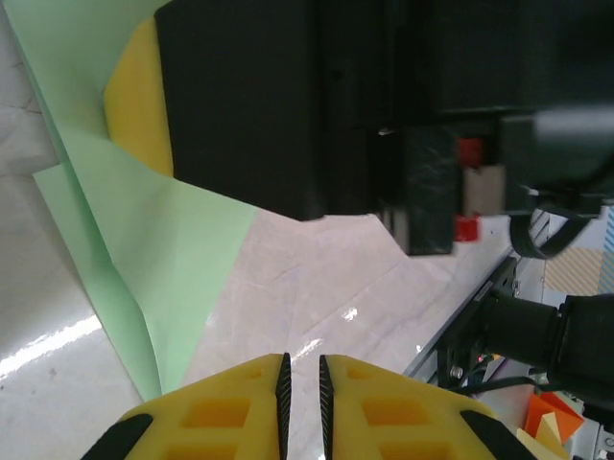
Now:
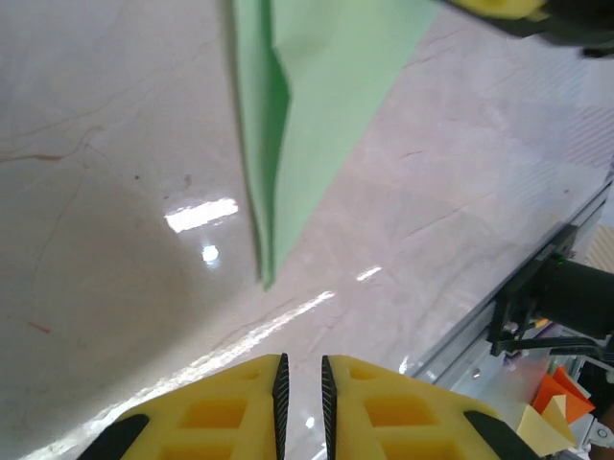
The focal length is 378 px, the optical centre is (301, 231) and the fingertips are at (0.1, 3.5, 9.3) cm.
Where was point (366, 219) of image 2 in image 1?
[250, 337]
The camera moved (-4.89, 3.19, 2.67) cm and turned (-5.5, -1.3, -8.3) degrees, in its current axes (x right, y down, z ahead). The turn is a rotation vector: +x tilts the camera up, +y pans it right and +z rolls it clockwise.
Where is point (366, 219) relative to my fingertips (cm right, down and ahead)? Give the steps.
Match in image 1: (250, 337)
Lens distortion: small
Corrected for the turn = (250, 337) rotated by (5.5, 1.3, 8.3) degrees = (248, 291)
Disparity in x = 248 - 366 = -118 px
Pixels from centre = 248 - 301 = -53 px
Depth = (focal length * move right - pixels from centre * move ahead) / disparity = (378 * (-4.89) - (-53) * 2.67) / (-118) = (-1848.42 - (-141.51)) / (-118) = -1706.91 / (-118) = 14.5 cm
Right of the camera = (x - centre x) * depth / focal length = (366 - 301) * 14.5 / 378 = 2.5 cm
Down from the camera = (y - centre y) * depth / focal length = (219 - 231) * 14.5 / 378 = -0.5 cm
Offset = (right, down, depth) - fingertips = (2.5, -0.5, 14.5) - (0.1, 3.5, 9.3) = (2.4, -4.0, 5.2) cm
Would the fingertips close on that exact spot? no
